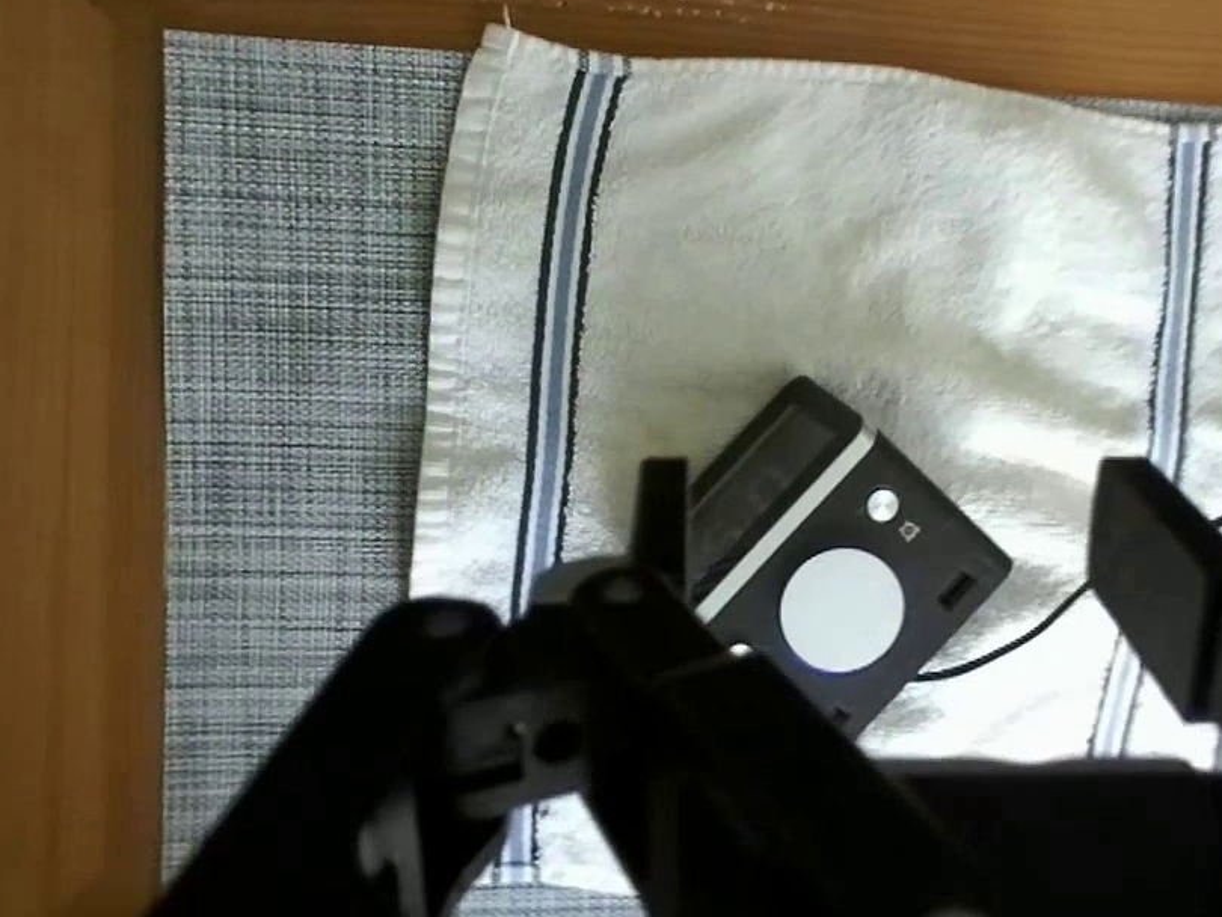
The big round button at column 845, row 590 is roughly 0.040 m across.
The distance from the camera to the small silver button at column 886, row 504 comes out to 0.349 m.
